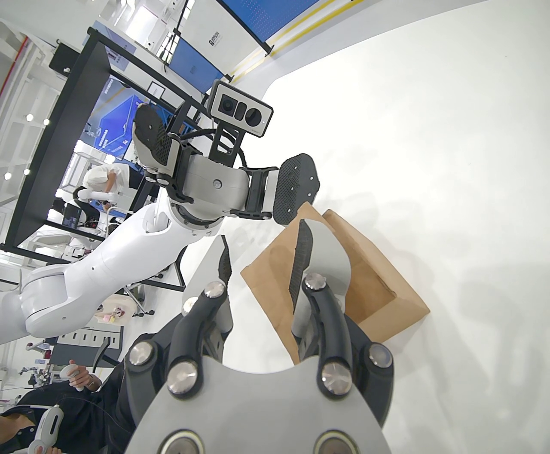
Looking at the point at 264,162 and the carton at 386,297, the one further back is the point at 264,162.
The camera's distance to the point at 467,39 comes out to 21 cm.
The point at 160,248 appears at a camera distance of 31 cm.
